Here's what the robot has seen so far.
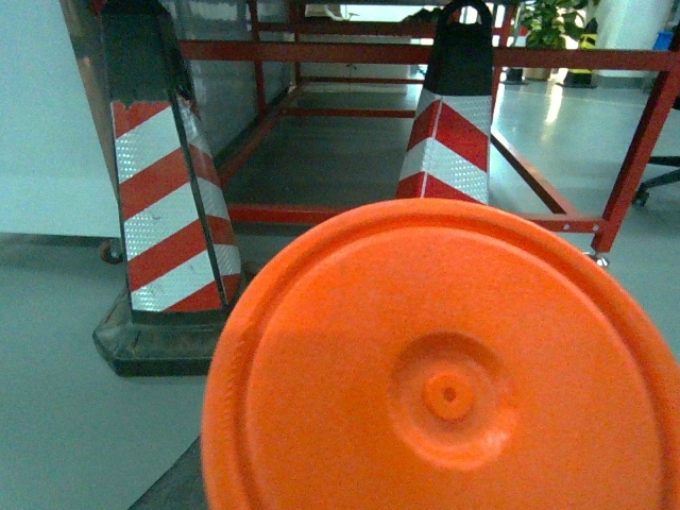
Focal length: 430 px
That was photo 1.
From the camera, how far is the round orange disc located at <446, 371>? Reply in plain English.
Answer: The camera sees the round orange disc located at <446, 371> at a depth of 3.6 in.
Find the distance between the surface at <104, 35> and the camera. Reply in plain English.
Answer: From the lens, the surface at <104, 35> is about 26.3 in away.
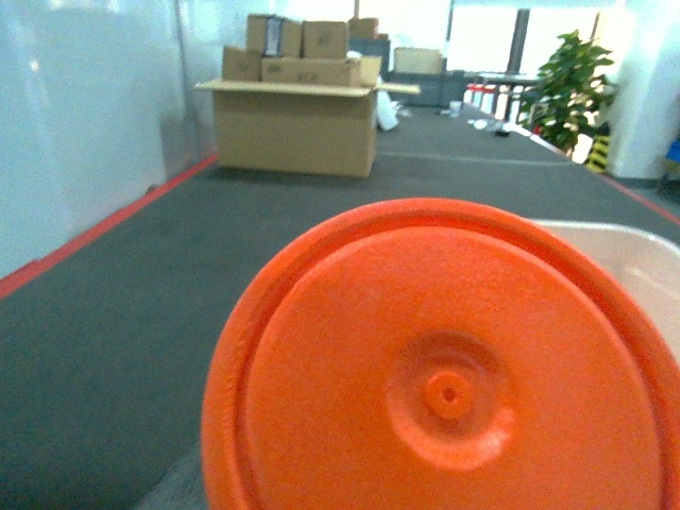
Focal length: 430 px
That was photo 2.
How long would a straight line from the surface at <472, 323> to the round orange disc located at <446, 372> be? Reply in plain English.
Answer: The actual distance between the surface at <472, 323> and the round orange disc located at <446, 372> is close to 0.4 in.
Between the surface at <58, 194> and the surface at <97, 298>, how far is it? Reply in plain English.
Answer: The straight-line distance between the surface at <97, 298> and the surface at <58, 194> is 11.6 in.
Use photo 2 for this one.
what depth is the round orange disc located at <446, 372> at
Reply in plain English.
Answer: The distance between the camera and the round orange disc located at <446, 372> comes out to 3.4 in.
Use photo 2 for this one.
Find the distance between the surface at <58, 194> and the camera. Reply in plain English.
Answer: The surface at <58, 194> appears at a camera distance of 31.7 in.
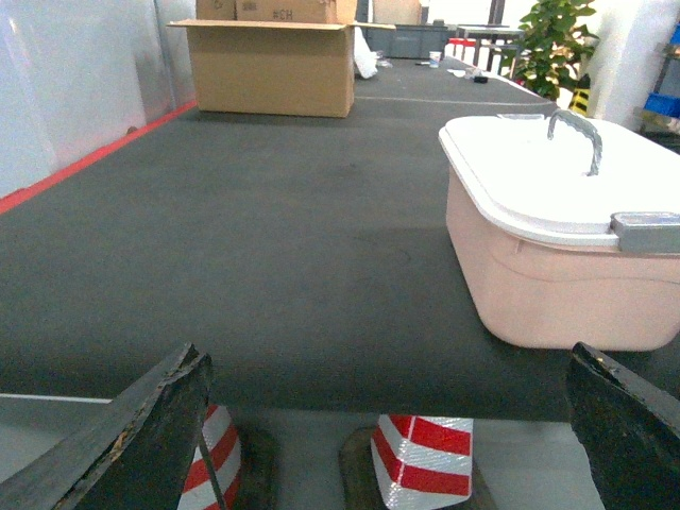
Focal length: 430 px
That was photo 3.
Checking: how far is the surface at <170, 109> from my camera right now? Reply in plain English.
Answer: Measured from the camera, the surface at <170, 109> is 52.9 in away.
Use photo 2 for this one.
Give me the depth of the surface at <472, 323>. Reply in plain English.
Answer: Measured from the camera, the surface at <472, 323> is 3.4 in away.
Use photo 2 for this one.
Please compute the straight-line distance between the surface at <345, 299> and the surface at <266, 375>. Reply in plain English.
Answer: distance from the surface at <345, 299> to the surface at <266, 375> is roughly 0.9 in
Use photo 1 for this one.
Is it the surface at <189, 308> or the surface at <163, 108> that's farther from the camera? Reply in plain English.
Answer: Looking at the surface at <189, 308> and the surface at <163, 108>, the one further back is the surface at <189, 308>.
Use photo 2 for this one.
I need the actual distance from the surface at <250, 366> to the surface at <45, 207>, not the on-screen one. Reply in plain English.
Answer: In the real scene, the surface at <250, 366> and the surface at <45, 207> are separated by 34.7 in, point to point.
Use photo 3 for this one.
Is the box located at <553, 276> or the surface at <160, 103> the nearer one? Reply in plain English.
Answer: When the box located at <553, 276> and the surface at <160, 103> are compared by distance to the camera, the closer is the box located at <553, 276>.
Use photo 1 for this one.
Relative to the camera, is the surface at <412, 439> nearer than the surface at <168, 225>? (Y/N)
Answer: Y
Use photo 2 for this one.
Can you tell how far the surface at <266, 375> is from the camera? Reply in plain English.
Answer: The surface at <266, 375> has a depth from the camera of 3.4 in.
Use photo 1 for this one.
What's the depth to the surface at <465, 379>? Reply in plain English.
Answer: In camera coordinates, the surface at <465, 379> has a depth of 3.6 in.
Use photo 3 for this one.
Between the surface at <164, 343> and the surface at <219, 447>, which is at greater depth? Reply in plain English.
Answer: Seen from the camera, of the surface at <164, 343> and the surface at <219, 447> the further one is the surface at <219, 447>.
